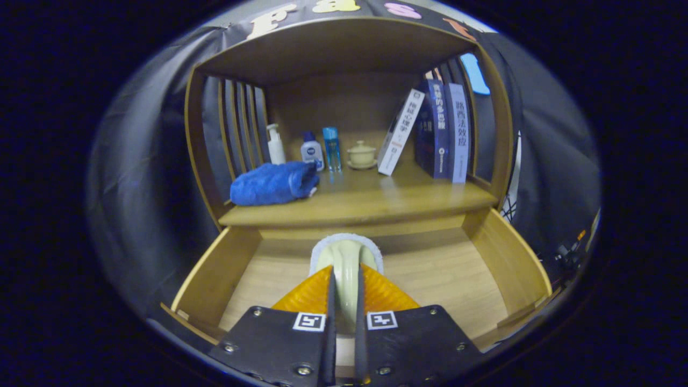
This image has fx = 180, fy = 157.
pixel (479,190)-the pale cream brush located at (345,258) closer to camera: the pale cream brush located at (345,258)
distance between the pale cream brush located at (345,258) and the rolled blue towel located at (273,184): 8.6 inches
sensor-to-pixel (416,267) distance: 11.0 inches
